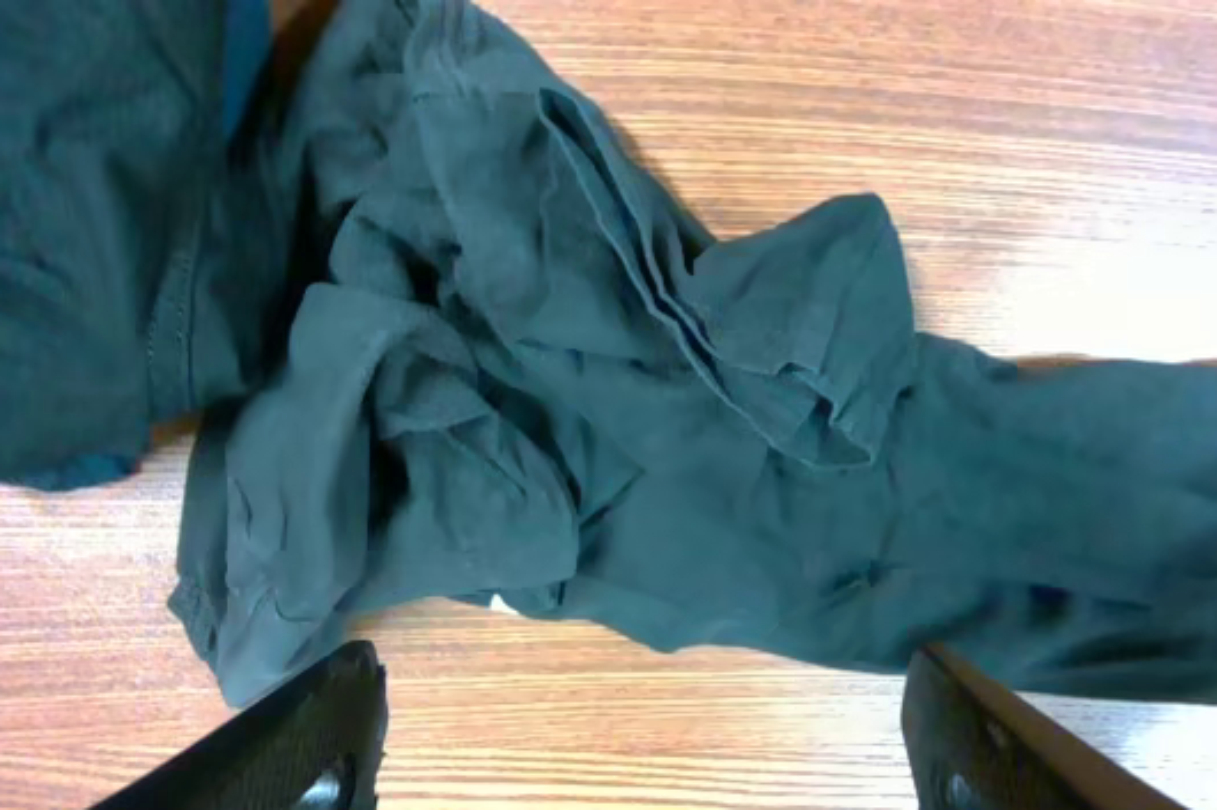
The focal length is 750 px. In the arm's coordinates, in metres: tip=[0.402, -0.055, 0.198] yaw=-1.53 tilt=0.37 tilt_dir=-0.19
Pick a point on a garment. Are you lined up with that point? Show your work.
Garment: at (616, 421)
Spot straight below the gripper: (601, 451)
Offset right in the picture ≈ 0.005 m
Offset up in the picture ≈ 0.013 m
Picture right, in the arm's axes = (cos(yaw), sin(yaw)) = (cos(-1.53), sin(-1.53)) = (0.041, -0.999)
Picture up, in the arm's axes = (-sin(yaw), cos(yaw)) = (0.999, 0.041)
Move = offset right × picture right + offset up × picture up = 0.005 × (0.041, -0.999) + 0.013 × (0.999, 0.041) = (0.013, -0.004) m
Target = tip + move = (0.402, -0.055) + (0.013, -0.004) = (0.415, -0.059) m
Length of the move = √(0.013² + (-0.004)²) = 0.014 m
Lined up (within 0.02 m)? 0.014 < 0.02, so yes
